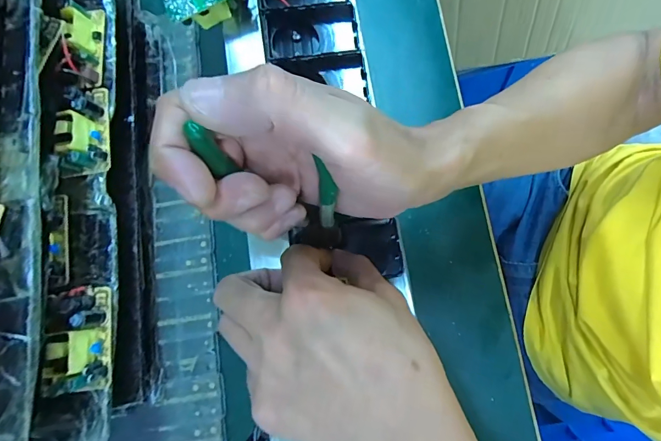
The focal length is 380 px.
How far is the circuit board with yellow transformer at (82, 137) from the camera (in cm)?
27.0
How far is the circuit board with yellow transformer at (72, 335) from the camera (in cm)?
24.5
